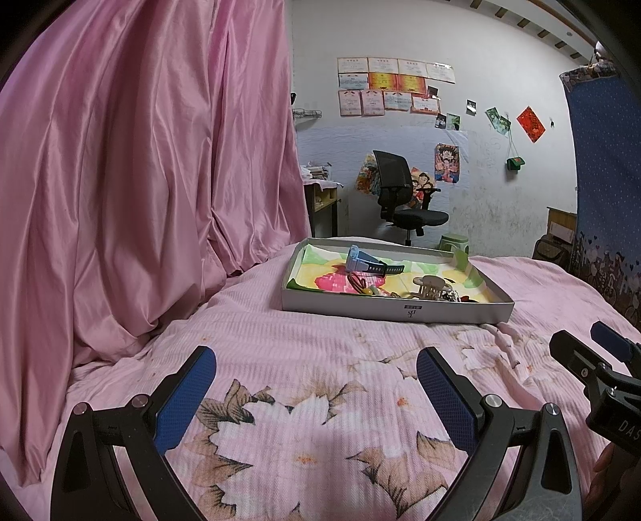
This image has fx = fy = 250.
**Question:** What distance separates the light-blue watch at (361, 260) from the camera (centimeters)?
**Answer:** I'd estimate 41.5 centimeters.

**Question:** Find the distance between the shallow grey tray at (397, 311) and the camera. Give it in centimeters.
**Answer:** Its depth is about 29.1 centimeters.

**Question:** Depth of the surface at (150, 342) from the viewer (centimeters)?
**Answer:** About 40.7 centimeters from the camera.

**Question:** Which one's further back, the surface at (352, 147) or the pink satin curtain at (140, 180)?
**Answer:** I'd go with the surface at (352, 147).

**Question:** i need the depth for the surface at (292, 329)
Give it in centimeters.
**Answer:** It's about 25.7 centimeters away.

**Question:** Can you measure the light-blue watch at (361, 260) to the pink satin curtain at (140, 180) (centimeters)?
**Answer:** Approximately 42.8 centimeters.

